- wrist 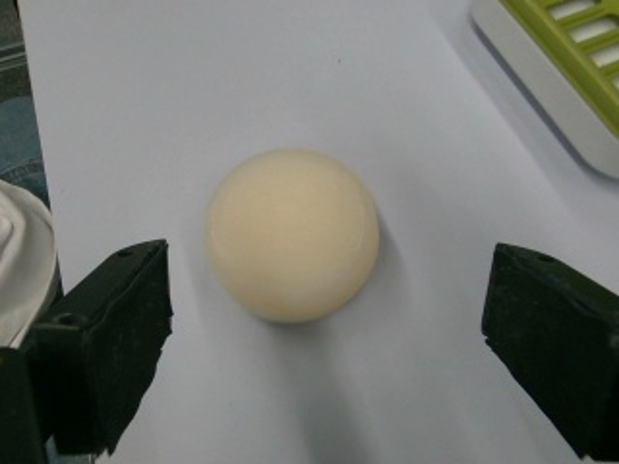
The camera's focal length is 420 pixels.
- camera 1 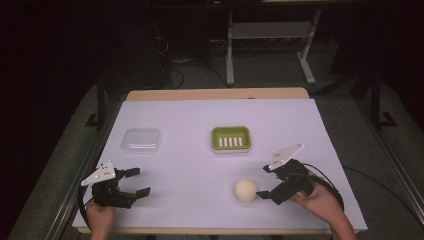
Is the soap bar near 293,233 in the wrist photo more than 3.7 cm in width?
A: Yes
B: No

A

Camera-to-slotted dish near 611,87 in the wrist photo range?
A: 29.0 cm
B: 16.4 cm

B

